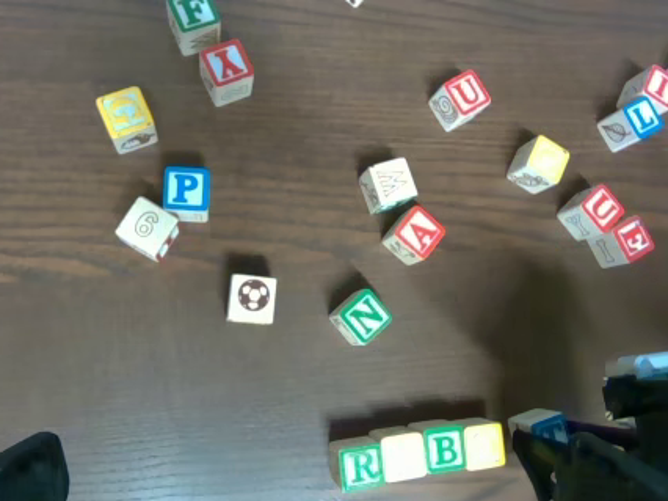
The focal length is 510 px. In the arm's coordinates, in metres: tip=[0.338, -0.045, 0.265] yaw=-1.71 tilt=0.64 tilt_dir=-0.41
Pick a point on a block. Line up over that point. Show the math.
Block: pixel (124, 110)
Going straight down, the gripper lands at: (228, 390)
Error right in the picture ~ -0.077 m
Error up in the picture ~ 0.184 m
Picture right, in the arm's axes = (cos(yaw), sin(yaw)) = (cos(-1.71), sin(-1.71)) = (-0.139, -0.990)
Picture up, in the arm's axes = (-sin(yaw), cos(yaw)) = (0.990, -0.139)
Move = error right * picture right + error up * picture up = -0.077 * (-0.139, -0.990) + 0.184 * (0.990, -0.139) = (0.193, 0.051) m
Target = tip + move = (0.338, -0.045) + (0.193, 0.051) = (0.531, 0.006) m
Length of the move = sqrt(0.193**2 + 0.051**2) = 0.200 m
Already lined up (within 0.02 m)? 0.200 >= 0.02, so no
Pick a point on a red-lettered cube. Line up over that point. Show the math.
Red-lettered cube: pixel (417, 233)
Going straight down, the gripper lands at: (228, 390)
Error right in the picture ~ 0.129 m
Error up in the picture ~ 0.113 m
Picture right, in the arm's axes = (cos(yaw), sin(yaw)) = (cos(-1.71), sin(-1.71)) = (-0.139, -0.990)
Picture up, in the arm's axes = (-sin(yaw), cos(yaw)) = (0.990, -0.139)
Move = error right * picture right + error up * picture up = 0.129 * (-0.139, -0.990) + 0.113 * (0.990, -0.139) = (0.094, -0.143) m
Target = tip + move = (0.338, -0.045) + (0.094, -0.143) = (0.432, -0.188) m
Length of the move = sqrt(0.094**2 + (-0.143)**2) = 0.171 m
Already lined up (within 0.02 m)? 0.171 >= 0.02, so no
